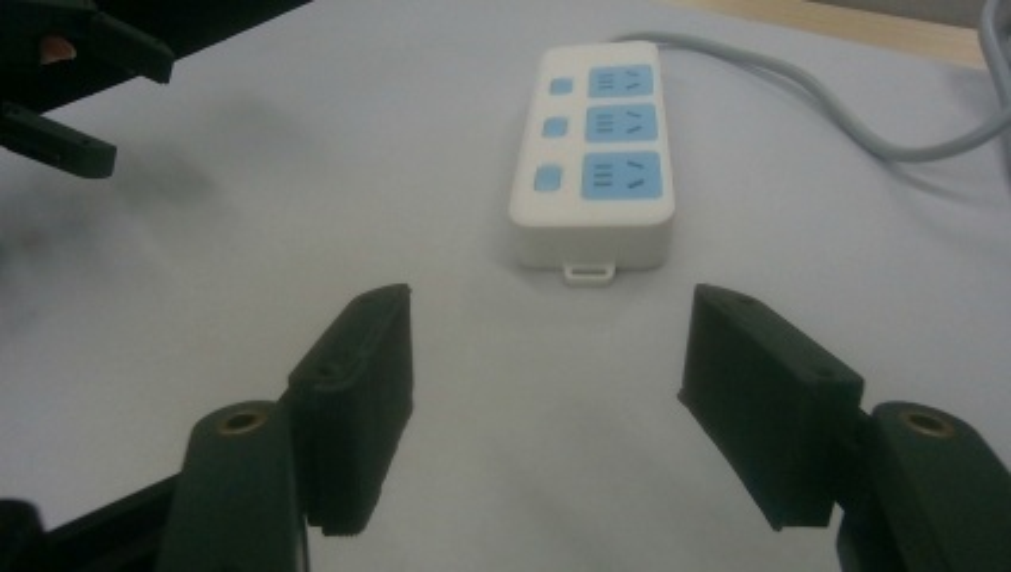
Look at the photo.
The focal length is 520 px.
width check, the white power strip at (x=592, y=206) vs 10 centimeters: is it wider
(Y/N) N
